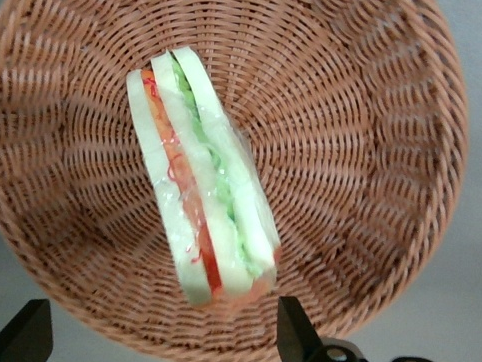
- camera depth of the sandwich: 19.0cm
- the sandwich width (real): 5.3cm
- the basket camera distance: 26.4cm
